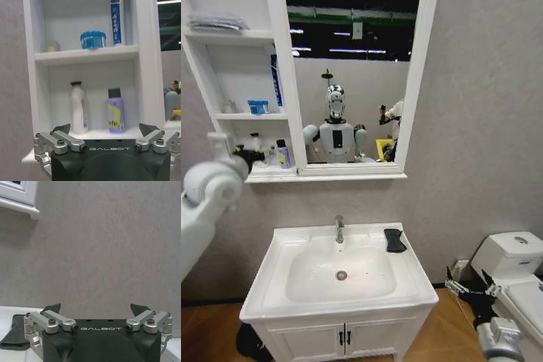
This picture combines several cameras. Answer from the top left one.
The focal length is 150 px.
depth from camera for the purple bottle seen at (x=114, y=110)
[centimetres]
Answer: 40.3 cm
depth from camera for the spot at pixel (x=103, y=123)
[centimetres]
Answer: 46.9 cm
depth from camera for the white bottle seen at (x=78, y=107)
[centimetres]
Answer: 42.8 cm
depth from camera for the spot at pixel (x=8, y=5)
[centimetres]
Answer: 52.0 cm
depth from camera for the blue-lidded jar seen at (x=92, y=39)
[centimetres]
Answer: 37.9 cm
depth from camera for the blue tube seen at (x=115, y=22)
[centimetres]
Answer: 42.2 cm
